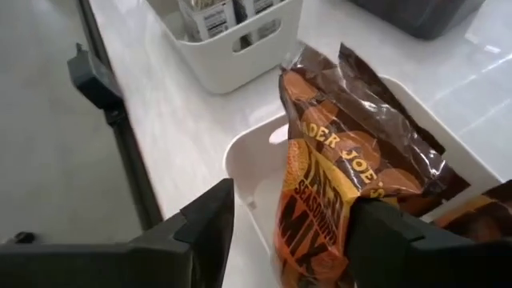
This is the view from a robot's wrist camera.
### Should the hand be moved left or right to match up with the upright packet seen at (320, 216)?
right

